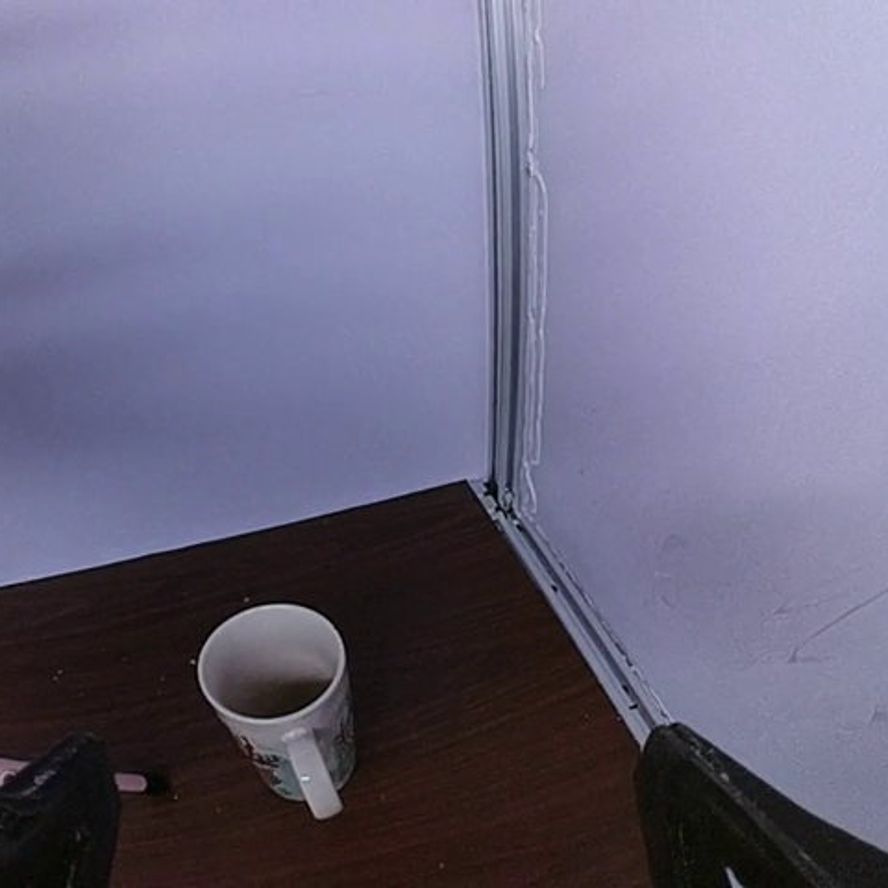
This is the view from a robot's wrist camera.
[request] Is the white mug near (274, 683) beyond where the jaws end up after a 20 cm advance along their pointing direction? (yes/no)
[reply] yes
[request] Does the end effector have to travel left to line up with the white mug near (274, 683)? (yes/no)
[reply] yes
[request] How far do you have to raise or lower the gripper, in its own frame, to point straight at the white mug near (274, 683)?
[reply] 23.3 cm down
